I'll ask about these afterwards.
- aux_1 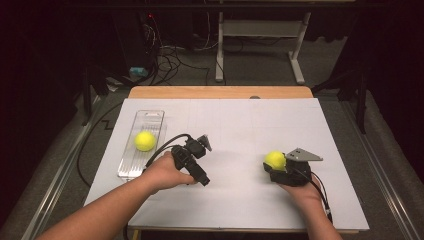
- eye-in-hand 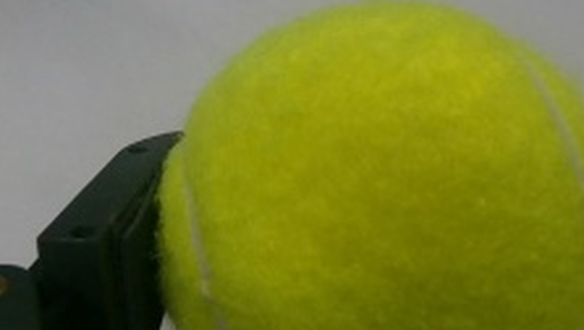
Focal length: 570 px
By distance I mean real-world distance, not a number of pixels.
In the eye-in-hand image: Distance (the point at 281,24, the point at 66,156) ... 8 centimetres.
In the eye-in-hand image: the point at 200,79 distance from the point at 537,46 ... 10 centimetres.
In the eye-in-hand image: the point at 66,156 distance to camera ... 15 centimetres.
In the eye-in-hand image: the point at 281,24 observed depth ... 18 centimetres.
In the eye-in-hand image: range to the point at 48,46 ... 18 centimetres.
